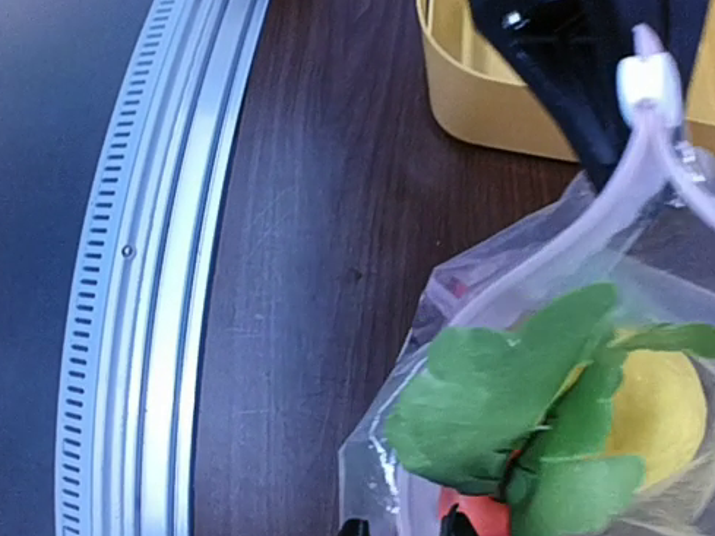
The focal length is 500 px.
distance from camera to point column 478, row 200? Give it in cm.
36.5 cm
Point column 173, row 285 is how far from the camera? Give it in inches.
14.4 in
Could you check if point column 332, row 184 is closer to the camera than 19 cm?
No
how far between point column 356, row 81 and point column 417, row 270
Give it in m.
0.169 m
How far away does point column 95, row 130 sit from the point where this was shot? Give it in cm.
40.3 cm
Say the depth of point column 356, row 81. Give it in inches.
15.6 in
